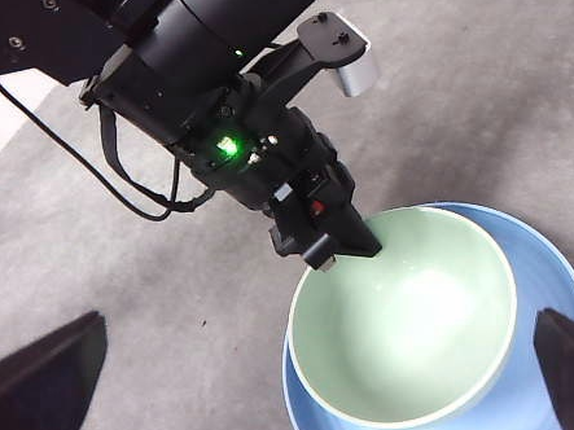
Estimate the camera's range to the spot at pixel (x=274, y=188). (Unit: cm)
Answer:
32.0 centimeters
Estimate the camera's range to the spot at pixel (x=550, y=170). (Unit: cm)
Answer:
41.5 centimeters
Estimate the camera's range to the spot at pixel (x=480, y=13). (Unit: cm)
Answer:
53.3 centimeters
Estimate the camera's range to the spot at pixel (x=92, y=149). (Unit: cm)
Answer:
71.5 centimeters
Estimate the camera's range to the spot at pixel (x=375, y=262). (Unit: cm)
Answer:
38.8 centimeters
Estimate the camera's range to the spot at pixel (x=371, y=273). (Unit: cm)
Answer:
39.0 centimeters
